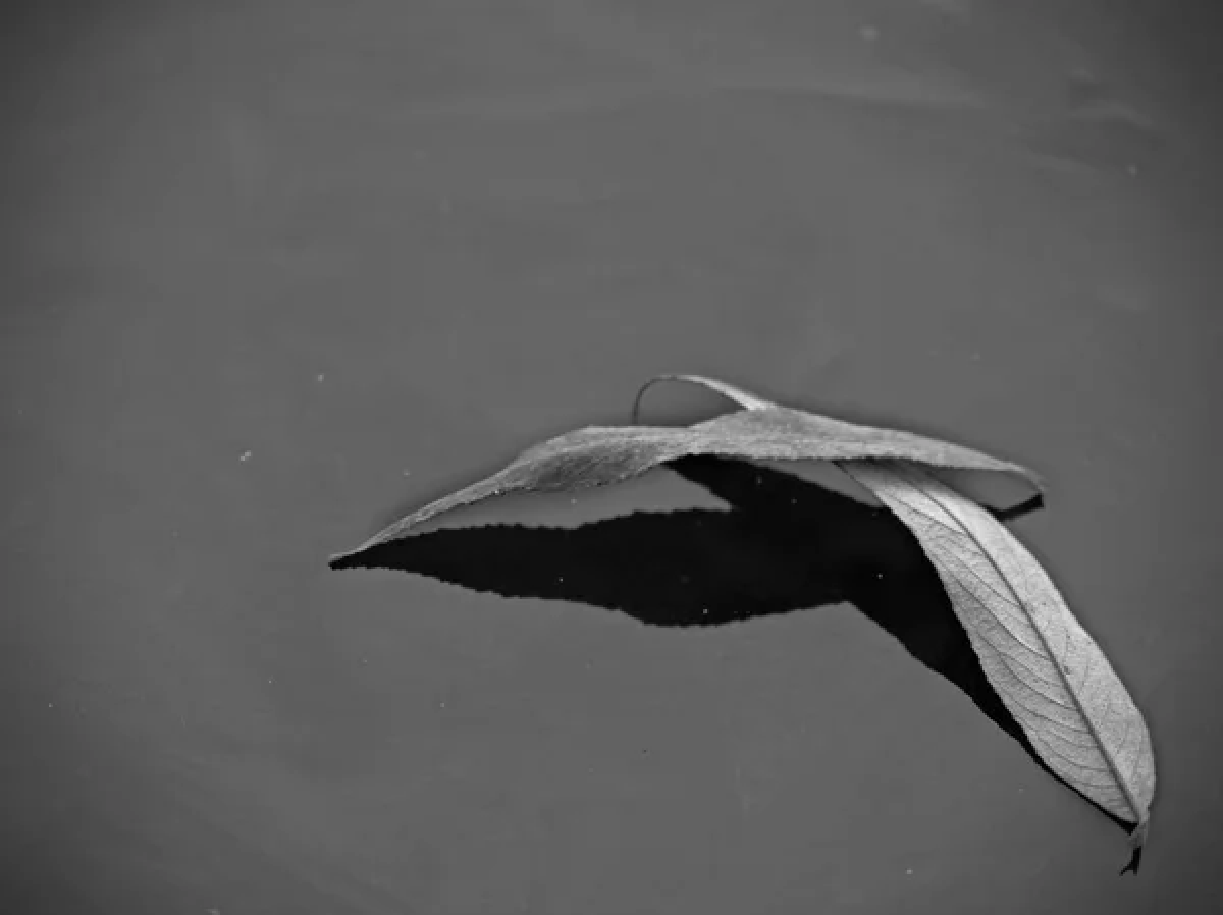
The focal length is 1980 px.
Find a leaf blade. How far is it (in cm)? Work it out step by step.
Location: (702, 437)
Endpoints: (329, 559), (1032, 473)
Apparent span = √((1032 - 329)² + (559 - 473)²) = 708 px
Real span ≈ 9.0 cm
Distance = focal length · real span / apparent span = 1980 · 9.0 / 708 = 25.2 cm
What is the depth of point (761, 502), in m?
0.268
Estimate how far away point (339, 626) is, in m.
0.262
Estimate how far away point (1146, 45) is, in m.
0.299
